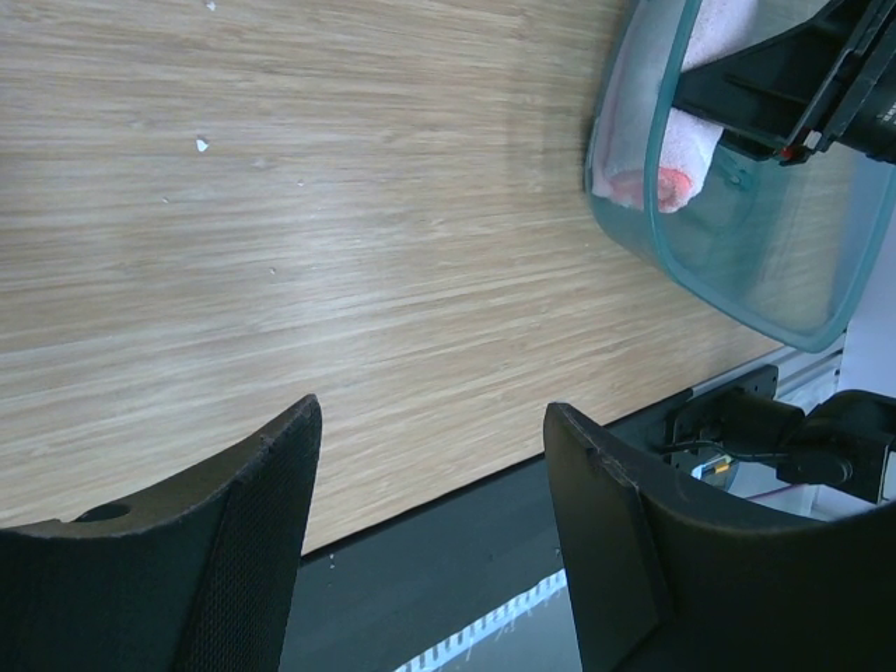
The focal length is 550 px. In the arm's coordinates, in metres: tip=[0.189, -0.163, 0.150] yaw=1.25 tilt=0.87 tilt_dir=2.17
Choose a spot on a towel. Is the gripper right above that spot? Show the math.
Towel: pixel (723, 27)
Where the gripper would land: (264, 323)
Gap right in the picture ≈ 0.253 m
Gap up in the picture ≈ 0.159 m
Picture right, in the arm's axes = (cos(yaw), sin(yaw)) = (cos(1.25), sin(1.25)) = (0.315, 0.949)
Picture up, in the arm's axes = (-sin(yaw), cos(yaw)) = (-0.949, 0.315)
Move = gap right × picture right + gap up × picture up = 0.253 × (0.315, 0.949) + 0.159 × (-0.949, 0.315) = (-0.071, 0.290) m
Target = tip + move = (0.189, -0.163) + (-0.071, 0.290) = (0.118, 0.127) m
Length of the move = √((-0.071)² + 0.290²) = 0.299 m
Lined up (within 0.02 m)? 0.299 ≥ 0.02, so no
